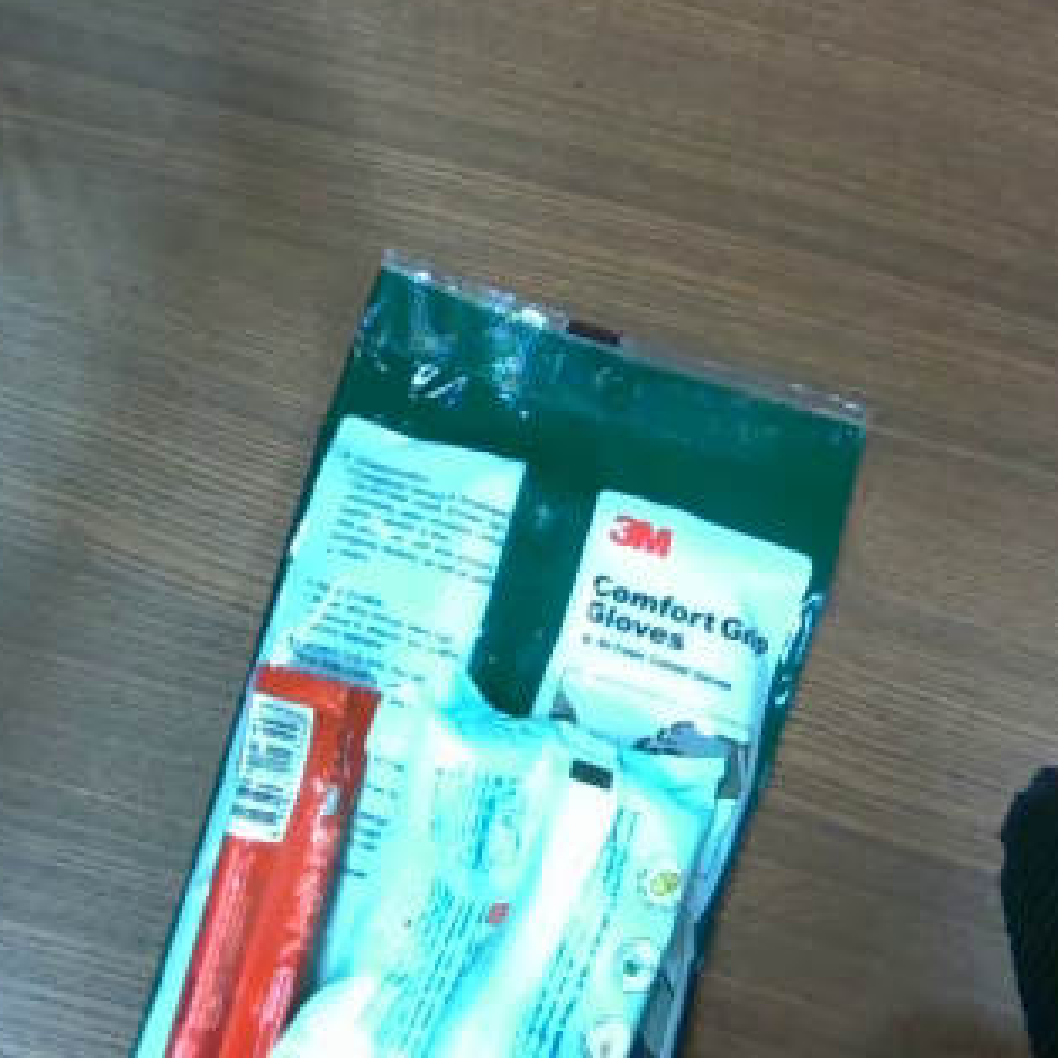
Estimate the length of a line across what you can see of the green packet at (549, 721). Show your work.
Physical size ≈ 13.6 cm
Opposite edges: (264, 632), (759, 788)
Size in the image = √((759 - 264)² + (788 - 632)²) = 519 px
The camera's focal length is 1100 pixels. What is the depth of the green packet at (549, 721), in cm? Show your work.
Distance from the camera = focal length × physical size / size in the image = 1100 × 13.6 / 519 = 28.8 cm
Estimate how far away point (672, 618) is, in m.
0.291
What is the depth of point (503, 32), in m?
0.326
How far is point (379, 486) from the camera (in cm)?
29.6
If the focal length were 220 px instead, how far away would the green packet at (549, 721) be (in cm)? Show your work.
Distance from the camera = focal length × physical size / size in the image = 220 × 13.6 / 519 = 5.8 cm
